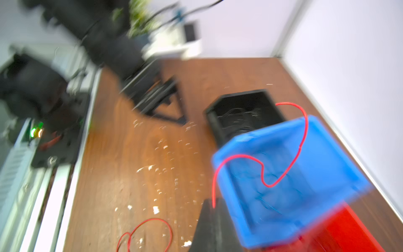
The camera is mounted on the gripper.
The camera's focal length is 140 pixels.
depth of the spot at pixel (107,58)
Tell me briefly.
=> Around 7.0 inches.
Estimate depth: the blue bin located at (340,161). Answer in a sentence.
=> The depth is 11.0 inches.
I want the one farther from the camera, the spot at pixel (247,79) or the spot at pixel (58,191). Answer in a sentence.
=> The spot at pixel (247,79) is further.
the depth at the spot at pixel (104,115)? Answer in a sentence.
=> The camera is 14.5 inches from the spot at pixel (104,115).
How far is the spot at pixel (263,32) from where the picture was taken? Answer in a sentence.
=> It's about 22.7 inches away.
